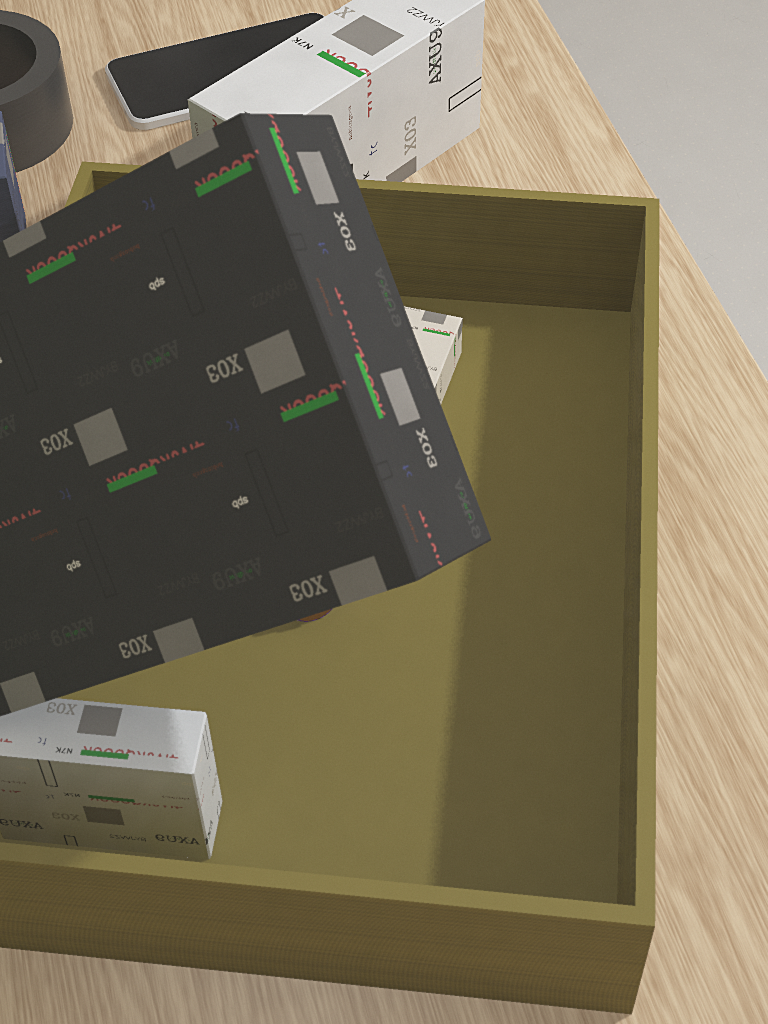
What's the distance from my viewpoint to the surface at (353, 243)? Answer in millimetres.
=> Roughly 538 mm.
What's the distance from my viewpoint to the box @ (109, 778)? Answer in millimetres.
=> Roughly 610 mm.
What's the distance from my viewpoint to the surface at (306, 549)? Answer in millimetres.
=> Roughly 525 mm.
What's the distance from my viewpoint to the surface at (431, 859)? Answer in millimetres.
=> Roughly 652 mm.
What's the distance from my viewpoint to the surface at (254, 139)? Answer in millimetres.
=> Roughly 504 mm.
What's the distance from my viewpoint to the surface at (98, 269)? Answer in millimetres.
=> Roughly 540 mm.
Farther one, the surface at (500, 545) or the surface at (314, 147)?
=> The surface at (500, 545).
For the log: distance between the surface at (431, 859) and the surface at (500, 545)? Answer in millimetres.
=> Roughly 169 mm.
